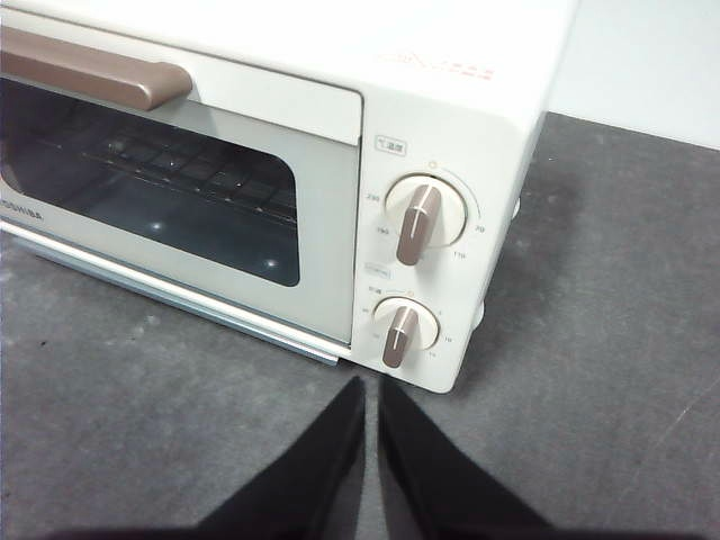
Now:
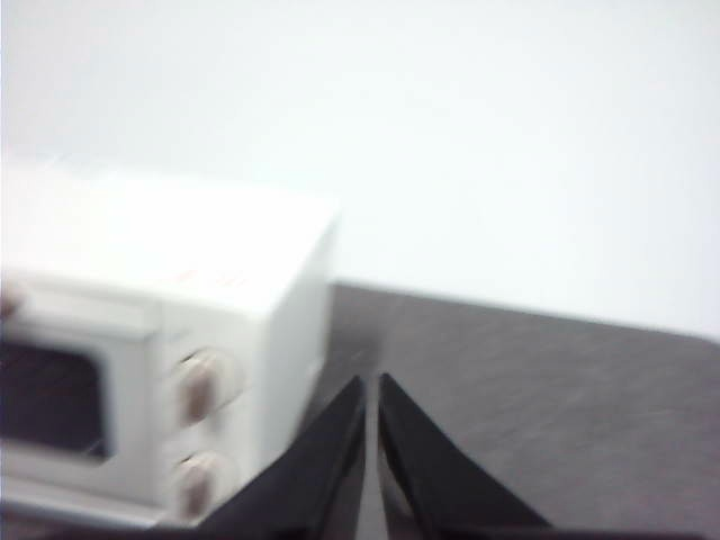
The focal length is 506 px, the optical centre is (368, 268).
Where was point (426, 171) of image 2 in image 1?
out of view
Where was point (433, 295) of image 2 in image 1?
[648, 135]
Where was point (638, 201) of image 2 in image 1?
out of view
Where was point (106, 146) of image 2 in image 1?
out of view
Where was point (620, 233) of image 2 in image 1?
out of view
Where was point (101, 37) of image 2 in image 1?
out of view
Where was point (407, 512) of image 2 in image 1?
on the gripper
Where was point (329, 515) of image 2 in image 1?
on the gripper
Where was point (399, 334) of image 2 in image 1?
[604, 181]
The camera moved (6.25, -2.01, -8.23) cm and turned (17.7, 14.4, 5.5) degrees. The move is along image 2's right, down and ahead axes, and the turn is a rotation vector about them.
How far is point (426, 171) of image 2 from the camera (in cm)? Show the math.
Match in image 1: out of view, so can't triangulate
Depth by eye: about 71.0 cm
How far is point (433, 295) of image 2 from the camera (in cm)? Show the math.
Match in image 1: (648, 135)
Lens distortion: small
With the camera's turn undone = (648, 135) rotated by (-17.7, -14.4, -5.5) degrees = (487, 282)
Parallax in x = 487 - 433 = 54 px
Pixels from centre = 487 - 368 = 119 px
Depth = (focal length * move right - pixels from centre * move ahead) / parallax = (506 * 6.25 - 119 * (-8.23)) / 54 = (3162.5 - (-979.37)) / 54 = 4141.87 / 54 = 76.7 cm
